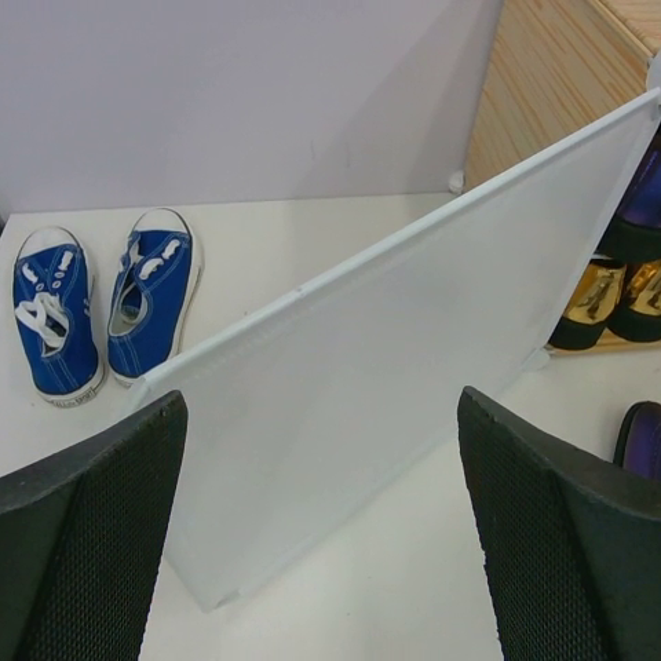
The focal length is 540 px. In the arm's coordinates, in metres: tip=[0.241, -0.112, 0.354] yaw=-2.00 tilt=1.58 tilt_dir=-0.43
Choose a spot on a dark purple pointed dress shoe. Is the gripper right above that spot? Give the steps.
Dark purple pointed dress shoe: pixel (654, 448)
Going straight down, the gripper lands at: (313, 644)
Gap right in the image: about 0.297 m
Gap up in the image: about 0.142 m
Image right, in the arm's axes = (cos(yaw), sin(yaw)) = (cos(-2.00), sin(-2.00)) = (-0.416, -0.909)
Image up, in the arm's axes = (-sin(yaw), cos(yaw)) = (0.909, -0.416)
Move = gap right * image right + gap up * image up = 0.297 * (-0.416, -0.909) + 0.142 * (0.909, -0.416) = (0.006, -0.329) m
New position = tip + move = (0.241, -0.112) + (0.006, -0.329) = (0.247, -0.441) m
Distance to move = sqrt(0.006^2 + (-0.329)^2) = 0.329 m
Lined up (within 0.02 m)? 0.329 >= 0.02, so no
